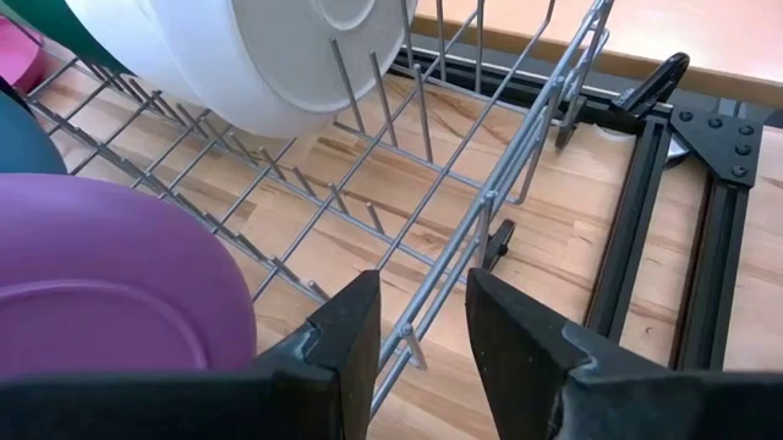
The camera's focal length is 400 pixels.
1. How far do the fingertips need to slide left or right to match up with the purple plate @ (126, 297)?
116 mm left.
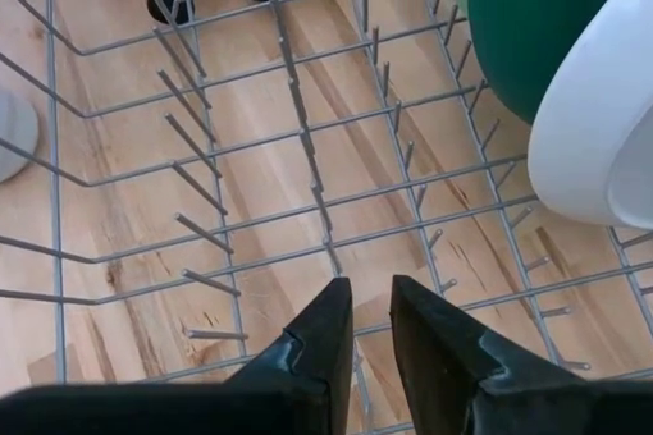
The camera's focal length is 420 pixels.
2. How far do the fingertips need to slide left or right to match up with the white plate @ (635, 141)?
114 mm right.
